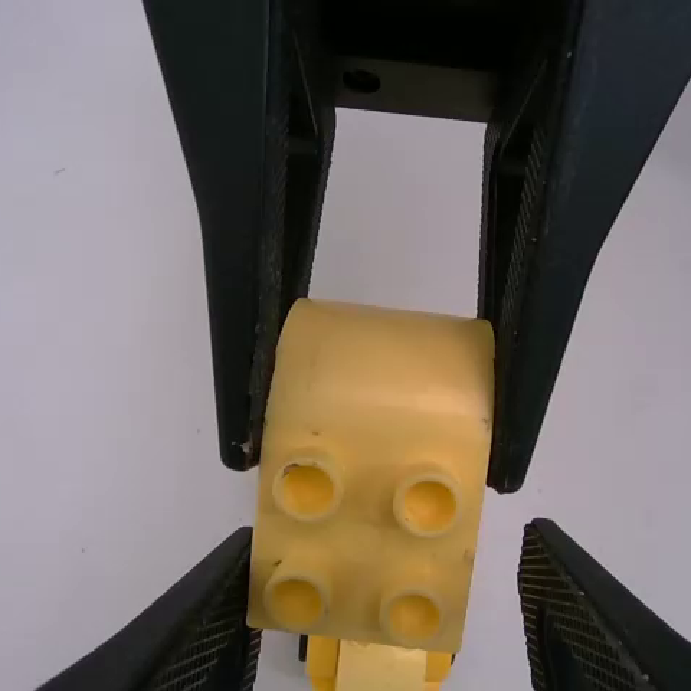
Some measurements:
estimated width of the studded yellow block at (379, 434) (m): 0.031
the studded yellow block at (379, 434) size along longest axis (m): 0.048
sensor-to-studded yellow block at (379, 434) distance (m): 0.076
